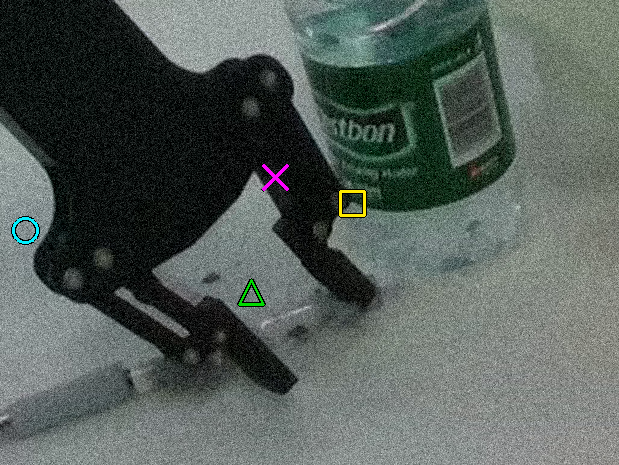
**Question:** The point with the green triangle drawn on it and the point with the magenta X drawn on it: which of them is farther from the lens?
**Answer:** The point with the green triangle drawn on it.

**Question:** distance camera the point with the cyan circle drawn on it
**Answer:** 56.6 cm.

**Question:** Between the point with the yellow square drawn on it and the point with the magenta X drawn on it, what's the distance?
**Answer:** 6.6 cm.

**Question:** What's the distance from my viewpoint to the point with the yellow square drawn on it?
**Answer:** 47.1 cm.

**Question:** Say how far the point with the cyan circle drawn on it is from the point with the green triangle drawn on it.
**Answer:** 11.8 cm.

